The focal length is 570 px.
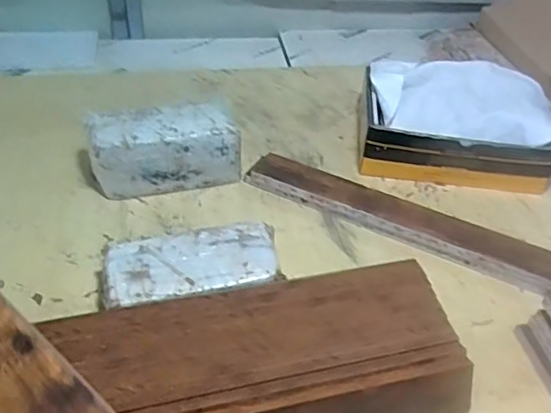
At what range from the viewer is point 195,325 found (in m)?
0.614

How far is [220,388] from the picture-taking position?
1.852ft

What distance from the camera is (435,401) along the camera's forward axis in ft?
1.937

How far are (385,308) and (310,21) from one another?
3.088 feet

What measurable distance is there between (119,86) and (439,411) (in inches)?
32.26

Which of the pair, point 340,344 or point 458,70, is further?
point 458,70

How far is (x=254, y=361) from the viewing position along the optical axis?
0.578m

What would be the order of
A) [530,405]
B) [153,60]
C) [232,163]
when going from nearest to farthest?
[530,405]
[232,163]
[153,60]

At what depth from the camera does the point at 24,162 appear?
884 millimetres

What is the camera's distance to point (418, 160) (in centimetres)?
90.7

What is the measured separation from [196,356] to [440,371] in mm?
254

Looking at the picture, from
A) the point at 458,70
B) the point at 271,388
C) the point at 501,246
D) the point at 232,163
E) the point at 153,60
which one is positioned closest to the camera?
the point at 271,388

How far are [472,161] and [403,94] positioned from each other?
17.4 cm

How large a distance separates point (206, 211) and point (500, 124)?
48.4cm

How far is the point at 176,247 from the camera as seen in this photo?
69.8 centimetres

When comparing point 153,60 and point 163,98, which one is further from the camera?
point 153,60

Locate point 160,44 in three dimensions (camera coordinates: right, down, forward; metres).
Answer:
(-0.257, -0.363, 1.280)

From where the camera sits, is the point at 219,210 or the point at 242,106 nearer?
the point at 219,210

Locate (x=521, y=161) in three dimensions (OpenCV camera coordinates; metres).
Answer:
(0.385, -0.071, 0.881)

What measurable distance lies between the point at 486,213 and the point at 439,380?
383 millimetres

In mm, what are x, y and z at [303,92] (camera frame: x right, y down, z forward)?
(55, -225, 1121)

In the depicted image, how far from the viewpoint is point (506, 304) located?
2.421ft

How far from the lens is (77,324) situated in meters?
0.612
